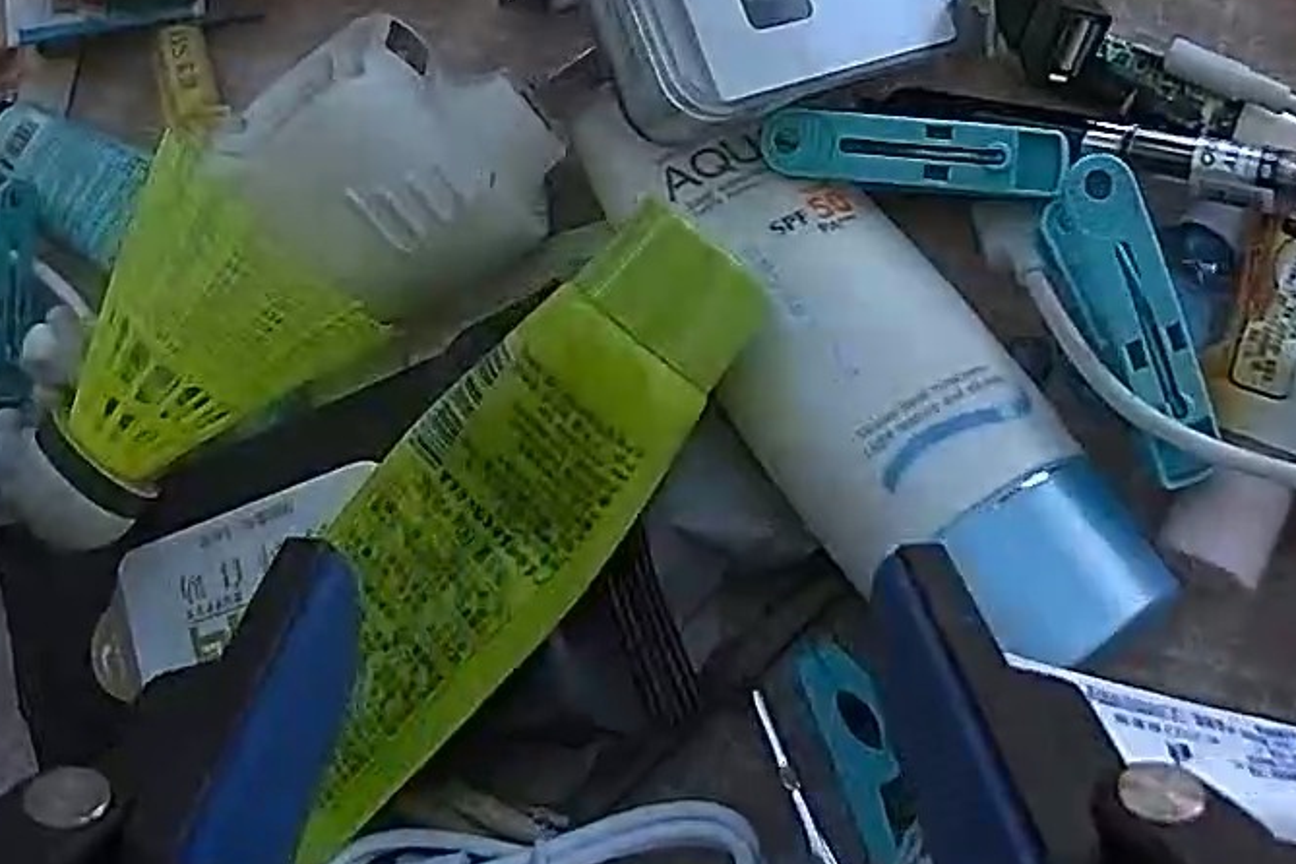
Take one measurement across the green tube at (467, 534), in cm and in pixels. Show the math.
Real size ≈ 4.1 cm
Edge pixels: (382, 460), (562, 618)
Size in pixels = sqrt((562 - 382)^2 + (618 - 460)^2) = 240 px
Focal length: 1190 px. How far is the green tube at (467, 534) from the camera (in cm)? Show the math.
Depth = focal length * real size / size in pixels = 1190 * 4.1 / 240 = 20.3 cm
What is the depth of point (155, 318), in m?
0.219
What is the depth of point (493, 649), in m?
0.189
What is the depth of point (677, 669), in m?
0.197
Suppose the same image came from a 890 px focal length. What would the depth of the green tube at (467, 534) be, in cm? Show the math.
Depth = focal length * real size / size in pixels = 890 * 4.1 / 240 = 15.2 cm
